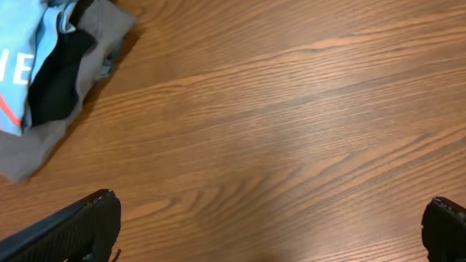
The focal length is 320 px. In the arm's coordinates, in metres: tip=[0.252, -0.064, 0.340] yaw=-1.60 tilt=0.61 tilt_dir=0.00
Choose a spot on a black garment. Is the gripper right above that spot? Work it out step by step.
Black garment: pixel (56, 87)
Spot straight below the gripper: (278, 159)
Error right in the image ≈ -0.268 m
Error up in the image ≈ 0.086 m
Image right, in the arm's axes = (cos(yaw), sin(yaw)) = (cos(-1.60), sin(-1.60)) = (-0.029, -1.000)
Image up, in the arm's axes = (-sin(yaw), cos(yaw)) = (1.000, -0.029)
Move = error right · image right + error up · image up = -0.268 · (-0.029, -1.000) + 0.086 · (1.000, -0.029) = (0.094, 0.266) m
Goal = tip + move = (0.252, -0.064) + (0.094, 0.266) = (0.346, 0.202) m
Length of the move = √(0.094² + 0.266²) = 0.282 m
Lined up (within 0.02 m)? 0.282 ≥ 0.02, so no
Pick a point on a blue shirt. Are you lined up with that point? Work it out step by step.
Blue shirt: pixel (2, 16)
Spot straight below the gripper: (278, 159)
Error right in the image ≈ -0.289 m
Error up in the image ≈ 0.151 m
Image right, in the arm's axes = (cos(yaw), sin(yaw)) = (cos(-1.60), sin(-1.60)) = (-0.029, -1.000)
Image up, in the arm's axes = (-sin(yaw), cos(yaw)) = (1.000, -0.029)
Move = error right · image right + error up · image up = -0.289 · (-0.029, -1.000) + 0.151 · (1.000, -0.029) = (0.159, 0.285) m
Goal = tip + move = (0.252, -0.064) + (0.159, 0.285) = (0.411, 0.221) m
Length of the move = √(0.159² + 0.285²) = 0.326 m
Lined up (within 0.02 m)? 0.326 ≥ 0.02, so no
